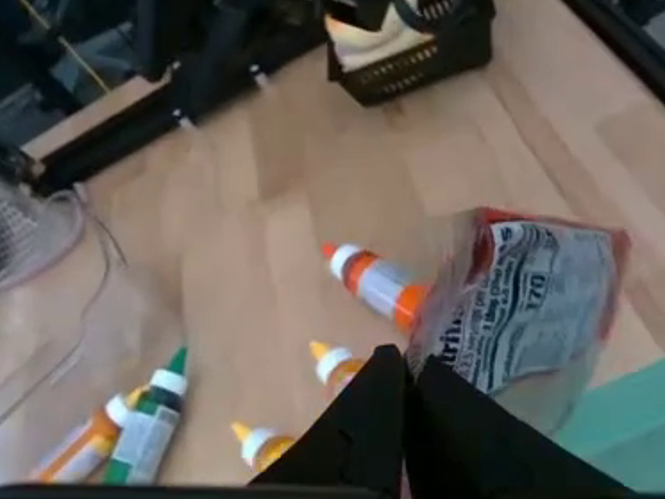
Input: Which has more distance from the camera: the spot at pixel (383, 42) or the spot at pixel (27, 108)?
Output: spot at pixel (27, 108)
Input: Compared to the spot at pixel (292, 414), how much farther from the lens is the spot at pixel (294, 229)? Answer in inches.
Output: 4.2
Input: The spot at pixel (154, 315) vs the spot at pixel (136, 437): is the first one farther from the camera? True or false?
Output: true
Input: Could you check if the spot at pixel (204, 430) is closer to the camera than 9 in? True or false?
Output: false
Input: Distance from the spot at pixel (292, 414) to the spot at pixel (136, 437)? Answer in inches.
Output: 4.7
